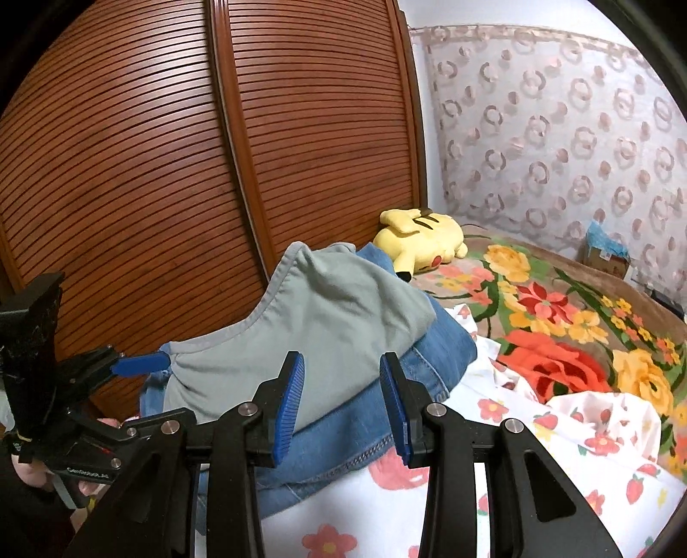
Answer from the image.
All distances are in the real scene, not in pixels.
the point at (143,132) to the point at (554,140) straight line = 81.1 inches
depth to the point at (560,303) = 25.7 inches
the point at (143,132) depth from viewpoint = 17.8 inches
